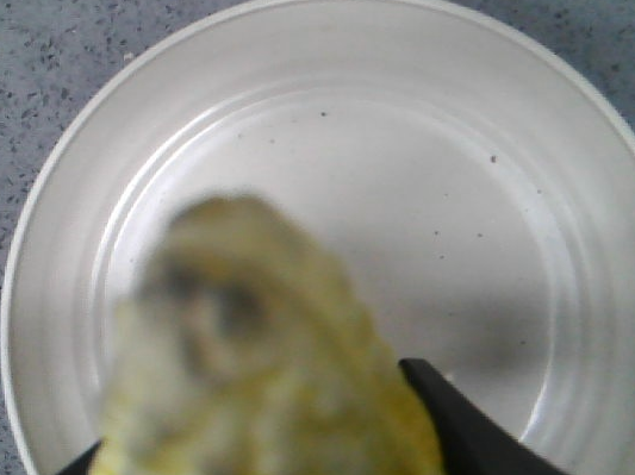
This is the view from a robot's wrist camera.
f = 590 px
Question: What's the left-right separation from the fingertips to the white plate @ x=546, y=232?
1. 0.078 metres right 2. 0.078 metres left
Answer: 1.

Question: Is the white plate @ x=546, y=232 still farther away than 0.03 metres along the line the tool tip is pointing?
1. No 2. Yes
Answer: 2.

